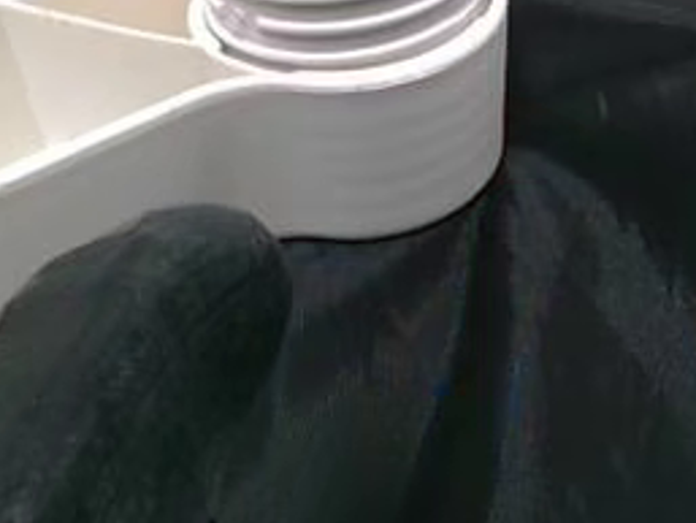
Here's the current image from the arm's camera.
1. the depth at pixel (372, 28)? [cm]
16.2
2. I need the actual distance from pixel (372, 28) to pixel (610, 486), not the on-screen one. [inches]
2.9
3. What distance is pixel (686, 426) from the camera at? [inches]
5.8
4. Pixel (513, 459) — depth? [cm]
15.0
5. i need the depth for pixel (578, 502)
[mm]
143
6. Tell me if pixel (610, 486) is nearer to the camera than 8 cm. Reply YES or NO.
NO.
